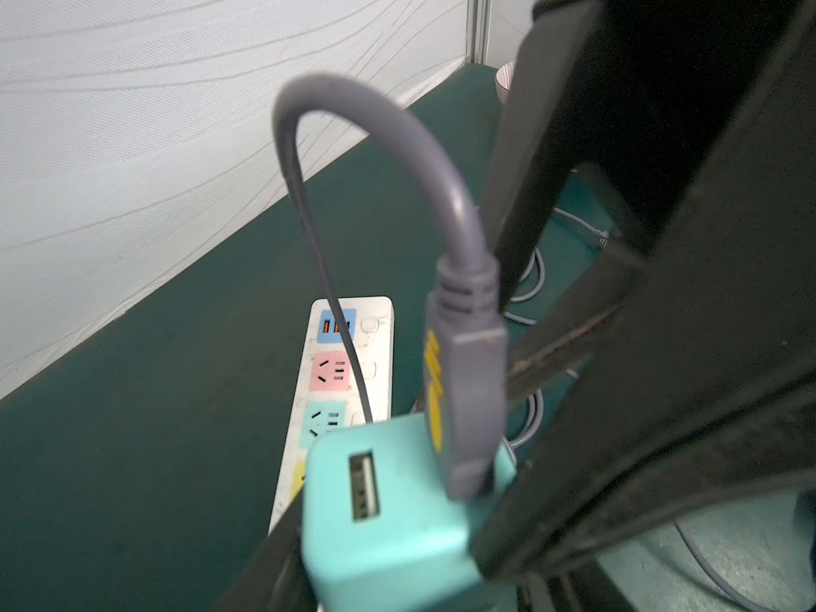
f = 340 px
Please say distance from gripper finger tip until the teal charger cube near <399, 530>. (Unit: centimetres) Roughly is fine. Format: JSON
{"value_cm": 4}
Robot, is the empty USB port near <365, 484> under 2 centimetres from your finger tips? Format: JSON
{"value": false}
